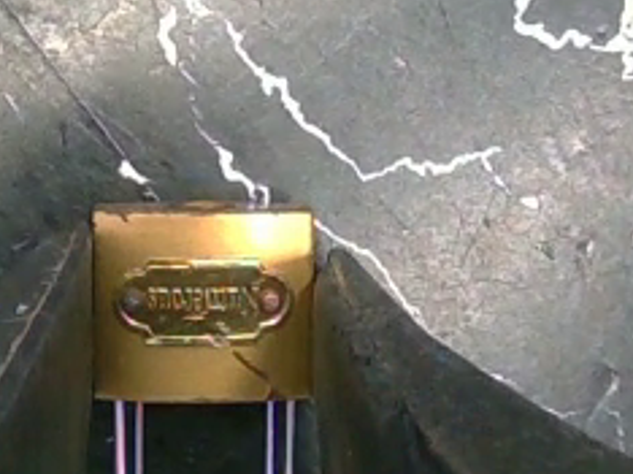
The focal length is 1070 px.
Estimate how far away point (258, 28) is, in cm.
15.3
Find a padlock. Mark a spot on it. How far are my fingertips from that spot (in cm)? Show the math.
Where the fingertips would meet: pixel (202, 272), depth ≈ 14.9 cm
Padlock: pixel (201, 285), depth ≈ 13.9 cm
Ahead = object depth − fingertip depth = 13.9 − 14.9 = -1.0 cm
Right of the fingertips ≈ 0.0 cm
Down from the fingertips ≈ 0.1 cm
Straight-line distance = √(ahead² + right² + down²) = √((-1.0)² + 0.0² + 0.1²) = 1.0 cm
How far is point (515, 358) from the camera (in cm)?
15.7
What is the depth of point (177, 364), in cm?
14.0
